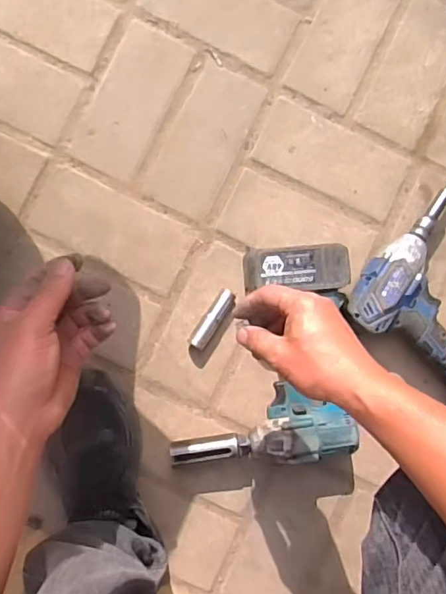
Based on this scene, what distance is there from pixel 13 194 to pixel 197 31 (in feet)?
0.972

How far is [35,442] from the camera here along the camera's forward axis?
0.349m

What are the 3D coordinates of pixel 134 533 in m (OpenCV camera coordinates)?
(-0.084, 0.223, 0.484)

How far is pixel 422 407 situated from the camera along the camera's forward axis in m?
0.361

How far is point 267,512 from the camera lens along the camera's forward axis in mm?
634

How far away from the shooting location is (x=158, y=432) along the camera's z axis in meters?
0.618

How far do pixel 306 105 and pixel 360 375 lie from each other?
39.9 centimetres

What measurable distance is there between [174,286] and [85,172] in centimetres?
17.3

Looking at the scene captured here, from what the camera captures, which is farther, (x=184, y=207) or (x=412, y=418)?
(x=184, y=207)

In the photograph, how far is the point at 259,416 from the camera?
0.630m

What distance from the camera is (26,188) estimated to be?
623mm

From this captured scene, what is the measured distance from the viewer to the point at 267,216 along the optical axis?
25.57 inches

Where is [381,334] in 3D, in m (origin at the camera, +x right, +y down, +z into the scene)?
(0.186, 0.044, 0.624)

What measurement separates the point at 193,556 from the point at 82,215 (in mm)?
429

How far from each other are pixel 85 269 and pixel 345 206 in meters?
0.325

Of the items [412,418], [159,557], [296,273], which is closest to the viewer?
[412,418]

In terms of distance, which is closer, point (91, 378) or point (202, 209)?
point (91, 378)

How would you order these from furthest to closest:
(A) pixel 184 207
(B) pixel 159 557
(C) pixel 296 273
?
(A) pixel 184 207 → (C) pixel 296 273 → (B) pixel 159 557

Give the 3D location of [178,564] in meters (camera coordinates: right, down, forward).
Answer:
(-0.053, 0.321, 0.617)

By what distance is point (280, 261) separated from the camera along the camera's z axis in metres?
0.570

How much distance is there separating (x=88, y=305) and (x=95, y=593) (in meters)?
0.205

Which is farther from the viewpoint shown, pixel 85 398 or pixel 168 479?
pixel 168 479

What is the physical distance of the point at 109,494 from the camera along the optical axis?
51.9 cm
